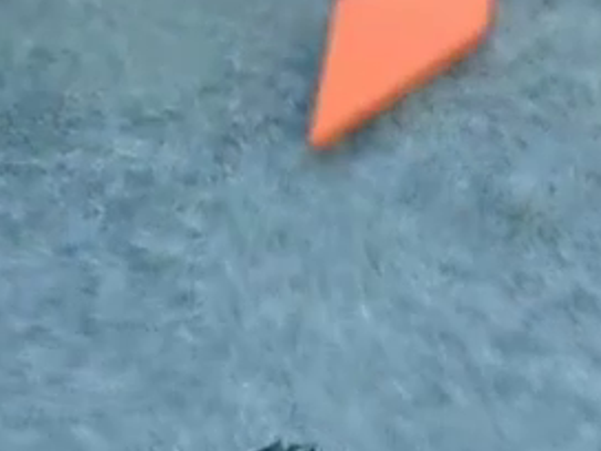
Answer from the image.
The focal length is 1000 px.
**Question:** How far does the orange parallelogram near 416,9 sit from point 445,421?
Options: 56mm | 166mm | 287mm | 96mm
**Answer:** 96mm

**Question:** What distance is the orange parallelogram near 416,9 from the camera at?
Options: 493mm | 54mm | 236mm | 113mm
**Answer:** 236mm

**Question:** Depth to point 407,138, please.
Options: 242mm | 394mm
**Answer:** 242mm

